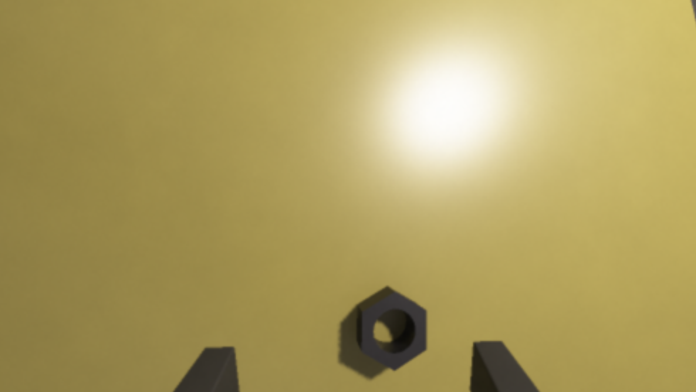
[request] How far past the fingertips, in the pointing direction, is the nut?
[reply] 0.092 metres
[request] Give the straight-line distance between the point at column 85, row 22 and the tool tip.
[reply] 0.247 metres
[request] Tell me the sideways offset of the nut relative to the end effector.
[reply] right: 0.030 metres
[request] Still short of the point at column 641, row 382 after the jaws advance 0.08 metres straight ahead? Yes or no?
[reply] yes
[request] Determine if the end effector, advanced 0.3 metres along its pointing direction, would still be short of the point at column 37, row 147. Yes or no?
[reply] no
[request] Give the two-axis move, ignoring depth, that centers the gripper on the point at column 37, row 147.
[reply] left: 0.180 metres, then up: 0.056 metres
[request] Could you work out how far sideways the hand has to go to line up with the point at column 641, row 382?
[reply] right: 0.199 metres
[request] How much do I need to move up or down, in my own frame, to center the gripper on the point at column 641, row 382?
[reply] down: 0.110 metres
